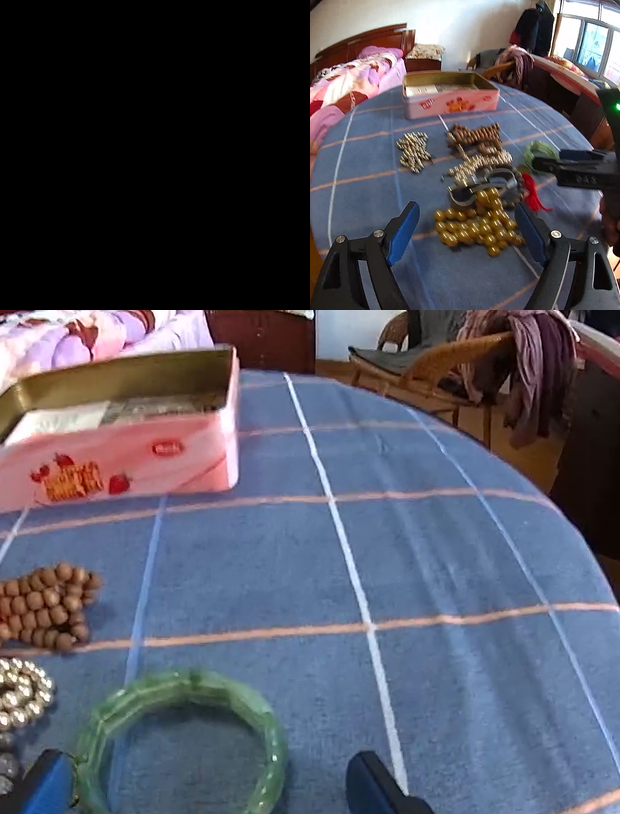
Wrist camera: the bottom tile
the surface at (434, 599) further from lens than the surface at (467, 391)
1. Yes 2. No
2.

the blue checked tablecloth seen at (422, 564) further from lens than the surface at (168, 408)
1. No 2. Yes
1.

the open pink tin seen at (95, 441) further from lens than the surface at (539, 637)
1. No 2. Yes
2.

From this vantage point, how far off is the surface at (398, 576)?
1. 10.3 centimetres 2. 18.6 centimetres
2.

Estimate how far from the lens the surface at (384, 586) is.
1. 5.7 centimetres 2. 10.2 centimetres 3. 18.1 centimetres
3.

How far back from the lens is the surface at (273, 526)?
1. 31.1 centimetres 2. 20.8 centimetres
2.

